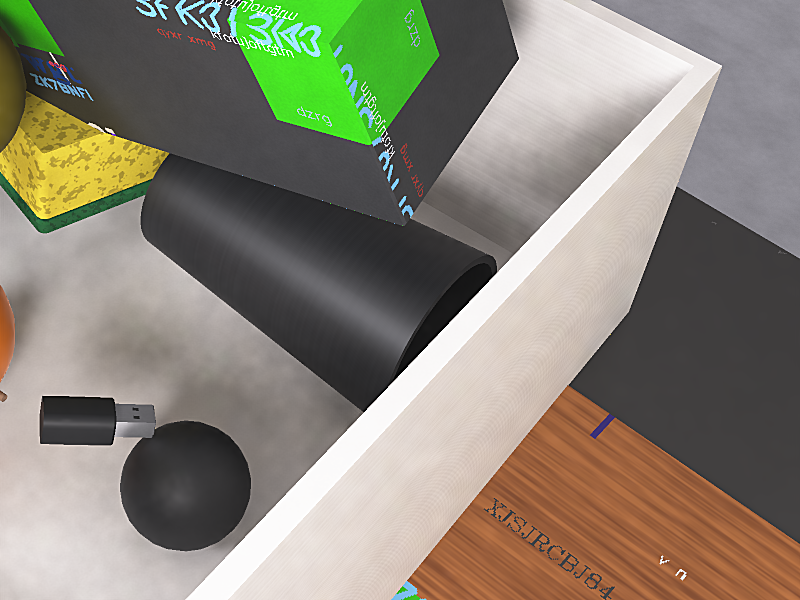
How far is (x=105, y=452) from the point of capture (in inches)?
17.48

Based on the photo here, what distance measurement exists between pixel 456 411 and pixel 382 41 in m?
0.101

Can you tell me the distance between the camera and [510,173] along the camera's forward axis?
50.4 centimetres

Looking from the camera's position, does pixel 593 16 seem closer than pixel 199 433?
No

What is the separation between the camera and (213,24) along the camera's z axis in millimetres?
355

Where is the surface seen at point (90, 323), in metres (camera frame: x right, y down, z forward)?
(-0.110, 0.008, 0.479)

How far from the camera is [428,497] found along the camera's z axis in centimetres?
39.4

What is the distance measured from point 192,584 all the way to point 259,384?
0.266 feet

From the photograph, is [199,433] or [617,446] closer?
[199,433]

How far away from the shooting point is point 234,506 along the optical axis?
1.330ft

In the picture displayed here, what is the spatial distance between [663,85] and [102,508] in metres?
0.227

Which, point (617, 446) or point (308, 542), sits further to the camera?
point (617, 446)

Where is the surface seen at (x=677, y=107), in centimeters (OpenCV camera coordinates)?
(8.5, -5.9, 41.3)

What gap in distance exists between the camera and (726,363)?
508 millimetres

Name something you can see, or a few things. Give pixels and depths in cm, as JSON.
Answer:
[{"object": "ball", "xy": [185, 486], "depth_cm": 39.6}, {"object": "cup", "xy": [314, 271], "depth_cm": 43.2}]

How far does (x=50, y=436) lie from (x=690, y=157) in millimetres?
1218

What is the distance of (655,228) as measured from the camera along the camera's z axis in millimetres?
477

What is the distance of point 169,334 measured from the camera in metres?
0.480
